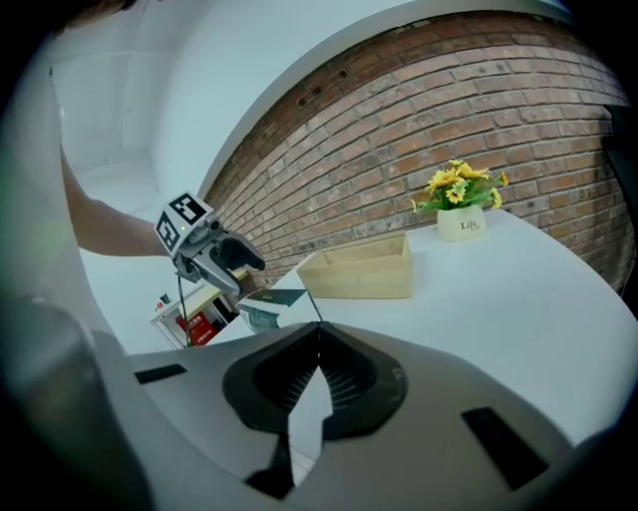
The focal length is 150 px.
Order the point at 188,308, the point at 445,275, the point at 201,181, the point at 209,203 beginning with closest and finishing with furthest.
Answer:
the point at 445,275
the point at 201,181
the point at 188,308
the point at 209,203

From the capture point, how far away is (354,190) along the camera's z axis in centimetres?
53.0

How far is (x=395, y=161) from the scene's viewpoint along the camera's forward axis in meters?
0.42

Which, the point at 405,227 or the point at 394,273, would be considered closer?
the point at 394,273

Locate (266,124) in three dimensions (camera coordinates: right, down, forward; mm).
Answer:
(-253, -610, 558)

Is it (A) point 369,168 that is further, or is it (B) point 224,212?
(B) point 224,212

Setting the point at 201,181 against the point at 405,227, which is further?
the point at 201,181

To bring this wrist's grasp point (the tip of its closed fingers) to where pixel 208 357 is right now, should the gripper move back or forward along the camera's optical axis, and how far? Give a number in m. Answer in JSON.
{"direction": "back", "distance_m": 0.058}

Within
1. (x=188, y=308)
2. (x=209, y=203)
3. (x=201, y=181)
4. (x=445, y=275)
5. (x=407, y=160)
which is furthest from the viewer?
(x=209, y=203)

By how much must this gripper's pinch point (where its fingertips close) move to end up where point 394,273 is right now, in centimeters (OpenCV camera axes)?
(12.2, -2.2, 11.4)

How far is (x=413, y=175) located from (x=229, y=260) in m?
0.57

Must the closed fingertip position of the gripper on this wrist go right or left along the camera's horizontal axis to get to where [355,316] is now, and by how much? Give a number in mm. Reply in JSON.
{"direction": "right", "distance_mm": 67}

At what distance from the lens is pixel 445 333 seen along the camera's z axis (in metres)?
0.14

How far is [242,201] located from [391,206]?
0.85 metres

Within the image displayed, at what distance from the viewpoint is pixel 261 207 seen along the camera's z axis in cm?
80.5

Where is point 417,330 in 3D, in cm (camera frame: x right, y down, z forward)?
(12.8, 10.2, 16.8)

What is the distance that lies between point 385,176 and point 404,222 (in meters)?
0.17

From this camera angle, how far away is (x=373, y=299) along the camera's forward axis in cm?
26.5

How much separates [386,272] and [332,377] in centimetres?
18.2

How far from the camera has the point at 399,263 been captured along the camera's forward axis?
20.9cm

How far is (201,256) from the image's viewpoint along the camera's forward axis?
0.20m

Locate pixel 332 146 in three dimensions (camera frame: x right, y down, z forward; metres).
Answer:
(0.044, -0.400, 0.491)

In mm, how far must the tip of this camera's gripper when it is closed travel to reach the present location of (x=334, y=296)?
218

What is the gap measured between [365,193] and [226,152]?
742 mm

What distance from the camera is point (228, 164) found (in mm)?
787

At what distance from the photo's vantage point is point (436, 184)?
282 millimetres

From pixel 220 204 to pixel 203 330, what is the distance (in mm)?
1680
